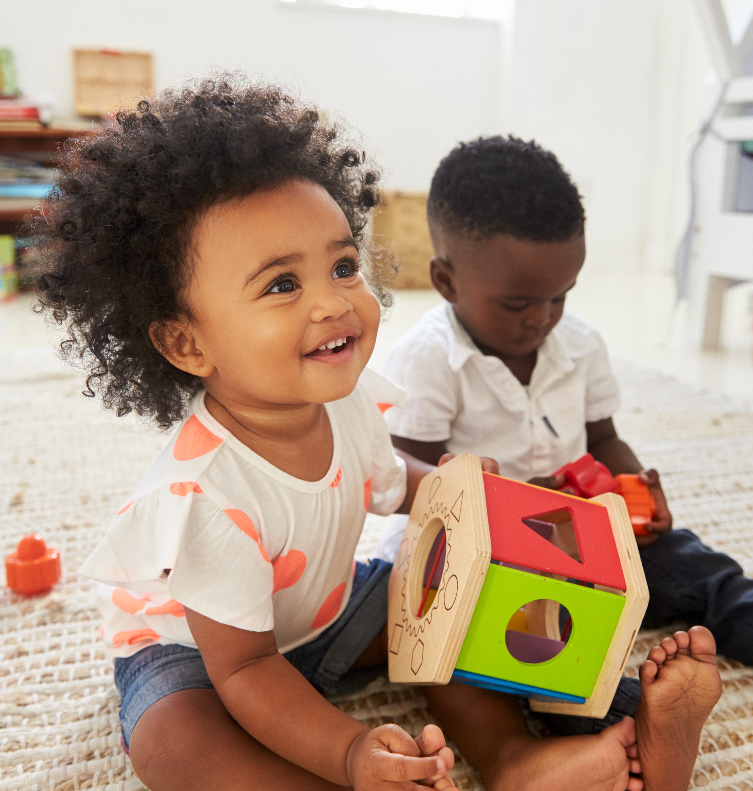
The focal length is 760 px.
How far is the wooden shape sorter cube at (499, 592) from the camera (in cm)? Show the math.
Edge pixels: (397, 554), (641, 621)
True size ~ 17.8 cm
Size in pixels = sqrt((641 - 397)**2 + (621 - 554)**2) = 253 px
Depth = focal length * true size / size in pixels = 760 * 17.8 / 253 = 53.5 cm
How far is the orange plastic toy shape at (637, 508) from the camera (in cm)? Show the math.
Edge pixels: (621, 473), (646, 534)
True size ~ 6.7 cm
Size in pixels = sqrt((646 - 621)**2 + (534 - 473)**2) = 66 px
Depth = focal length * true size / size in pixels = 760 * 6.7 / 66 = 77.2 cm
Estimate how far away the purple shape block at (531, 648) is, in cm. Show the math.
Edge pixels: (505, 634), (564, 647)
True size ~ 5.1 cm
Size in pixels = sqrt((564 - 505)**2 + (647 - 634)**2) = 60 px
Depth = focal length * true size / size in pixels = 760 * 5.1 / 60 = 64.6 cm
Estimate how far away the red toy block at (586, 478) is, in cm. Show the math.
Edge pixels: (578, 458), (617, 492)
True size ~ 5.3 cm
Size in pixels = sqrt((617 - 578)**2 + (492 - 458)**2) = 52 px
Depth = focal length * true size / size in pixels = 760 * 5.3 / 52 = 77.5 cm
